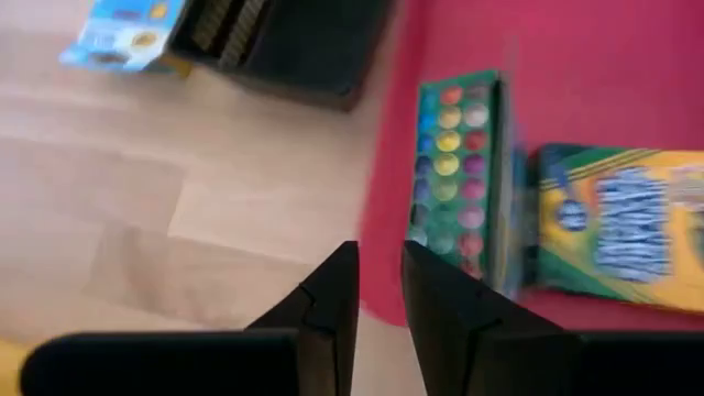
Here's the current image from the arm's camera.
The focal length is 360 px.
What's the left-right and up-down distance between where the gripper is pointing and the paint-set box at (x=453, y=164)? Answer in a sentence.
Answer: That's 2.4 cm right and 2.4 cm up.
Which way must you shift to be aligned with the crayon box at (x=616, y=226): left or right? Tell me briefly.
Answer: My answer: right.
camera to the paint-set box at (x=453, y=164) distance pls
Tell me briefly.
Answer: Estimated at 11.9 cm.
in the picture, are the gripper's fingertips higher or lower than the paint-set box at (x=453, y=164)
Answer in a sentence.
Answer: The gripper's fingertips are lower in the picture.
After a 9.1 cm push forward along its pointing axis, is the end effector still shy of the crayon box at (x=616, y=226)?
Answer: no
